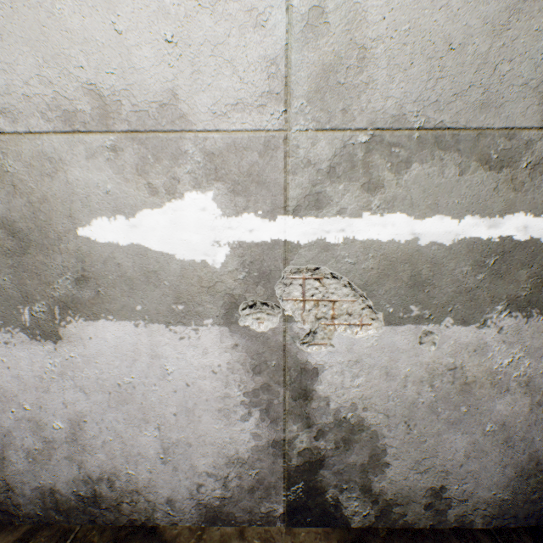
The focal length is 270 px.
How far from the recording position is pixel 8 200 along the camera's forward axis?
1372 millimetres

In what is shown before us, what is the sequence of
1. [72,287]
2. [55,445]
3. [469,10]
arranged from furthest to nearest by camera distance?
[55,445] → [72,287] → [469,10]

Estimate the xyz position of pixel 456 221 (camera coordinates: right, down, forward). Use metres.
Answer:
(0.93, -0.26, 1.37)

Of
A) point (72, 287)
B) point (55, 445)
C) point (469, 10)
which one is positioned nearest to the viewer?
point (469, 10)

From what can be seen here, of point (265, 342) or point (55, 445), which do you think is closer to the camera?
point (265, 342)

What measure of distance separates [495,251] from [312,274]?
3.10 feet

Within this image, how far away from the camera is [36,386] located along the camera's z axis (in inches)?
61.2

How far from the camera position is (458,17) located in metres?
1.08

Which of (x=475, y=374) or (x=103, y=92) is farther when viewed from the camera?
(x=475, y=374)

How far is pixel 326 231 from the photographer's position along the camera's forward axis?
4.57 ft

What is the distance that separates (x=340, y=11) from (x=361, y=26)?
103mm

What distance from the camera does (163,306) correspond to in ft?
4.84

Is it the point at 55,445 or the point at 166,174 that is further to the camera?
the point at 55,445

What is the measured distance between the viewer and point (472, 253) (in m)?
1.41

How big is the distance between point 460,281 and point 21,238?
231 cm

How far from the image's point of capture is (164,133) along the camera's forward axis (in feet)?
4.18

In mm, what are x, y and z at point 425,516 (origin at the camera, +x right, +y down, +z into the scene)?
(929, 1476, 1638)

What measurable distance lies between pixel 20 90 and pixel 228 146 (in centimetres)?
94

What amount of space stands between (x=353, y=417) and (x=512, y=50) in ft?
6.20

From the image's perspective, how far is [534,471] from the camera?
5.28 feet

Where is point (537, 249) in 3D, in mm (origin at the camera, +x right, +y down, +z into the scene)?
(1373, -116, 1401)

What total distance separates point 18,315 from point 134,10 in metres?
1.59

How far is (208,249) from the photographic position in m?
1.42
